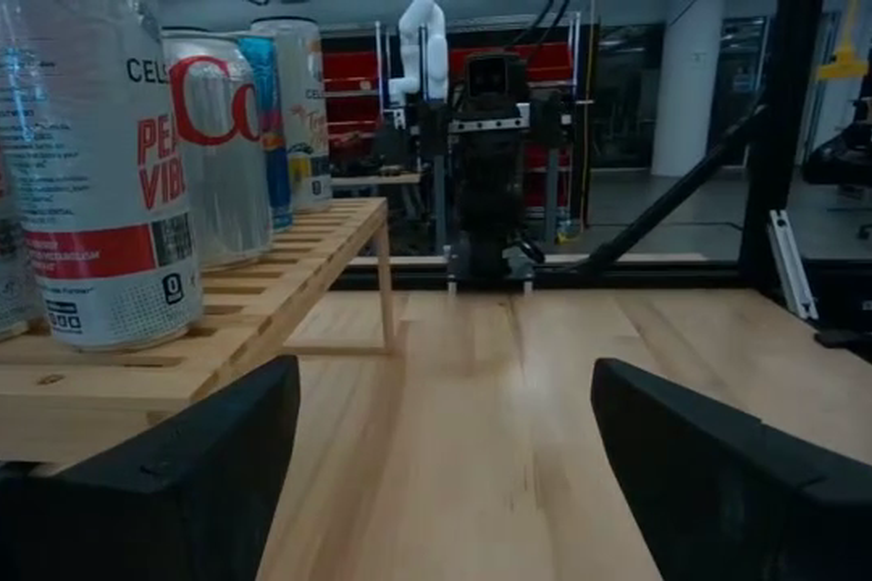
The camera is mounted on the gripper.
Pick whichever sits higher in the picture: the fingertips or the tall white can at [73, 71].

The tall white can at [73, 71].

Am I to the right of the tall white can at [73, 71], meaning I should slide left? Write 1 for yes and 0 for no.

1

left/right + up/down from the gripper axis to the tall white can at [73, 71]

0.118 metres to the left, then 0.066 metres up.

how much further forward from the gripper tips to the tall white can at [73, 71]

0.082 metres.

